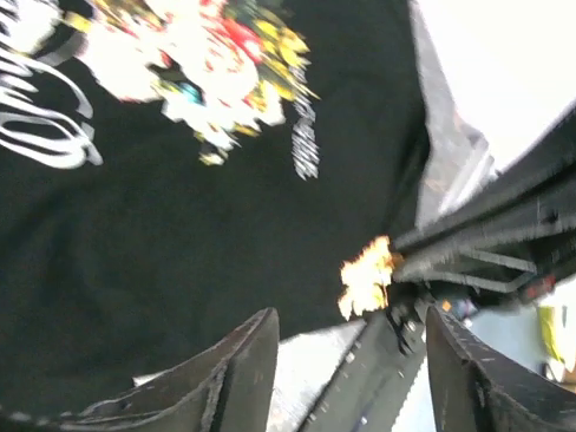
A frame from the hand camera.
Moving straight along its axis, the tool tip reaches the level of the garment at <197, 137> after 20.4 centimetres.
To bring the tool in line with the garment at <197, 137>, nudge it left.
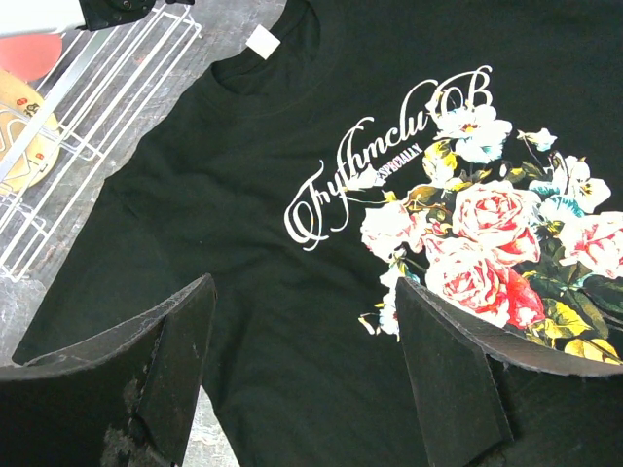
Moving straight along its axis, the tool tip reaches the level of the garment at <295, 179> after 20.1 centimetres.
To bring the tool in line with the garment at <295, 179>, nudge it left.
